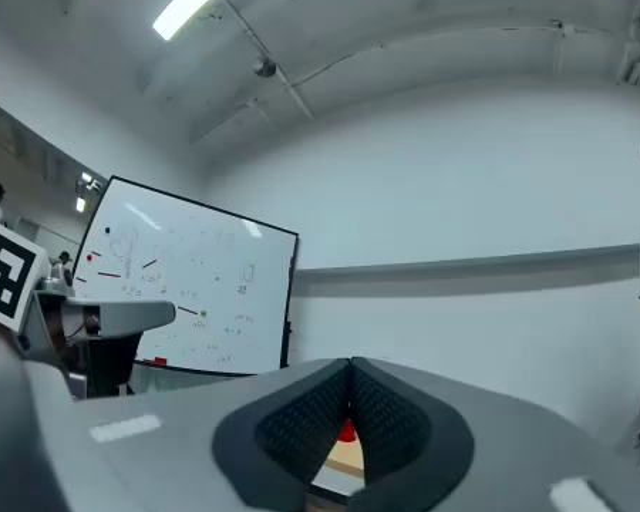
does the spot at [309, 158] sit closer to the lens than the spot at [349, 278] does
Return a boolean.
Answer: False
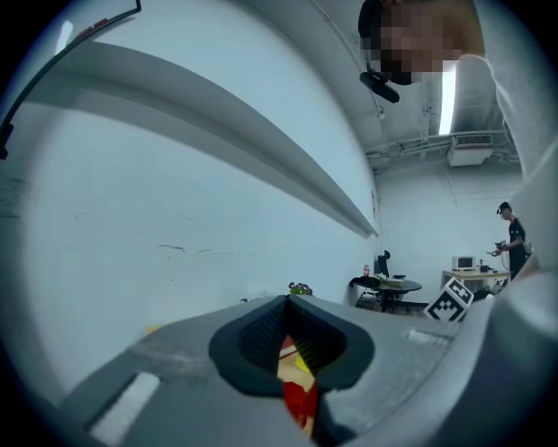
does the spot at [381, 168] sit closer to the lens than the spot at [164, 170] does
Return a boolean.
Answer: False
